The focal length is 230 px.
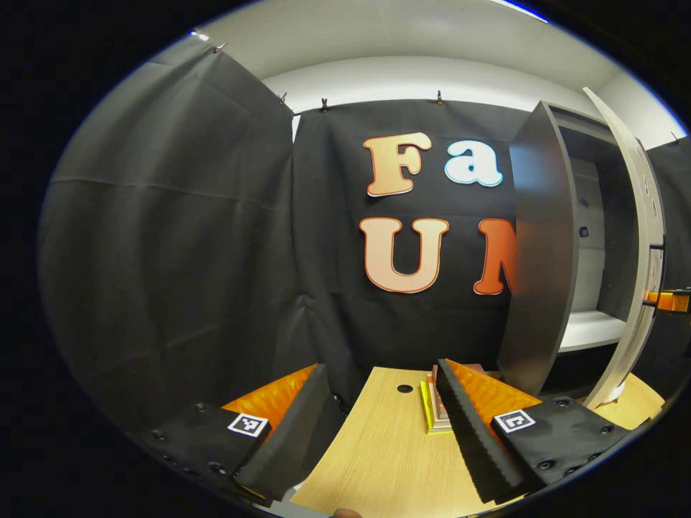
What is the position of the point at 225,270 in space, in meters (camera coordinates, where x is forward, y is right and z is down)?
(0.591, -0.343, 0.036)

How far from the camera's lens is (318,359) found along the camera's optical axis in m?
0.933

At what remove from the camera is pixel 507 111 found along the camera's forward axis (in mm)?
684

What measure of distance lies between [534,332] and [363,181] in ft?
2.866

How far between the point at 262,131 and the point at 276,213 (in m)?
0.384

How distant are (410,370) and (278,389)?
964mm

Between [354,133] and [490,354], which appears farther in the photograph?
[354,133]

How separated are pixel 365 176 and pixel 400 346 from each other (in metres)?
0.837

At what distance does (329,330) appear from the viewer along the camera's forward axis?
976 mm

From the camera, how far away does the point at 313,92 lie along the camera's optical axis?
3.527ft

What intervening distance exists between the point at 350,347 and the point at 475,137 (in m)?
1.248

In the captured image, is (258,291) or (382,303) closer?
(258,291)

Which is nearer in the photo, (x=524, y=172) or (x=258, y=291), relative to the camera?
(x=524, y=172)

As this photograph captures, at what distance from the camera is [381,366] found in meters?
0.944

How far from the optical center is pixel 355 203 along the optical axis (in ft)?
3.047

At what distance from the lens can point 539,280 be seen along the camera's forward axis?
42.6 cm

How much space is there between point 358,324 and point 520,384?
70.8 centimetres

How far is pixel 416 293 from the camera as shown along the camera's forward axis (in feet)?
2.818

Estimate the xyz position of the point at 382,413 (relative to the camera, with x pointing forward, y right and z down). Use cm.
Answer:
(55.4, 9.2, 54.1)

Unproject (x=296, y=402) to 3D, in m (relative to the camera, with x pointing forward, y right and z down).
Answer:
(0.097, -0.029, 0.084)

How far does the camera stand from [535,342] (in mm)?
391

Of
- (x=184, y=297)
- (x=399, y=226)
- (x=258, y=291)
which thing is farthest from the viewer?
(x=399, y=226)

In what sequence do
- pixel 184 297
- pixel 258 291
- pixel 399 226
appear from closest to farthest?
pixel 184 297, pixel 258 291, pixel 399 226
